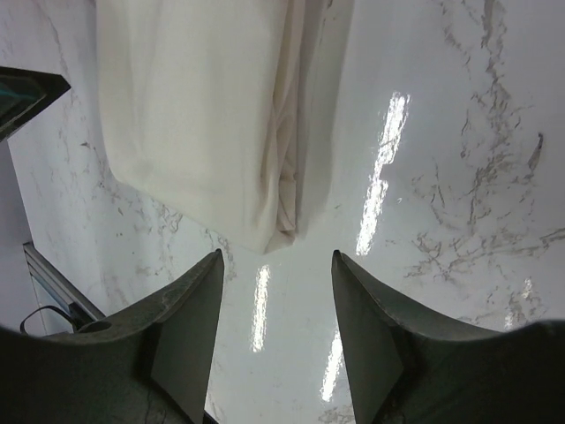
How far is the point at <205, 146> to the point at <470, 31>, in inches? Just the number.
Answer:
5.7
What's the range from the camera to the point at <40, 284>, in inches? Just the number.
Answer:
28.0
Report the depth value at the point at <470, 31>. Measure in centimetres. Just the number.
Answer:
14.6
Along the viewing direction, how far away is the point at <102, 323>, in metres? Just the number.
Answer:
0.077
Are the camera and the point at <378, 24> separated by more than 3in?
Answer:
Yes
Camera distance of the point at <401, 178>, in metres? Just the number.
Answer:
0.184
